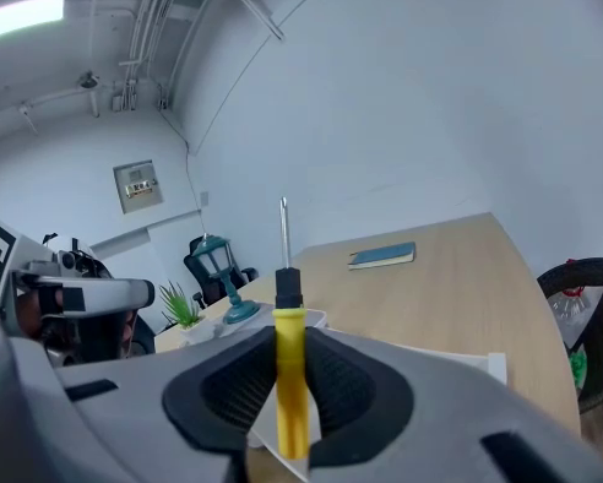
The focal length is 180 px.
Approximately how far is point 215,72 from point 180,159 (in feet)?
3.877

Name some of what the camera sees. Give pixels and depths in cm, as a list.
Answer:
- screwdriver (291, 375): 9.8 cm

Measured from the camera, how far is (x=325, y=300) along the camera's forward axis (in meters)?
0.487

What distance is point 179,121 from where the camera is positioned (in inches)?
76.97

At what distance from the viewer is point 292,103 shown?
929mm

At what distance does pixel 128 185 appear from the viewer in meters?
1.527

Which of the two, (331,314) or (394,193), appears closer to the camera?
(331,314)

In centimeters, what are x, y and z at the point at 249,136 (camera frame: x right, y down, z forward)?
(-38.7, -79.6, 124.8)

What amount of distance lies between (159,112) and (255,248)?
2343 mm

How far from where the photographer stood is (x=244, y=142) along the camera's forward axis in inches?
51.28

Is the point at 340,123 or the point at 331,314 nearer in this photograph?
the point at 331,314

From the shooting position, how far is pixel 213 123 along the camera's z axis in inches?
58.05

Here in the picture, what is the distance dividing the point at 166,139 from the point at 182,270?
5.602 feet

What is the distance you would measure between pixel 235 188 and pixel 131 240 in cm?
134.0

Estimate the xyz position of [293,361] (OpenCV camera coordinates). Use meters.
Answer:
(-0.004, 0.071, 0.099)

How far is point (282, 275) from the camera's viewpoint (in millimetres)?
115

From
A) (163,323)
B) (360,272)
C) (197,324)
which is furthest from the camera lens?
(163,323)

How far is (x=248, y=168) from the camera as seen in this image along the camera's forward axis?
54.27 inches
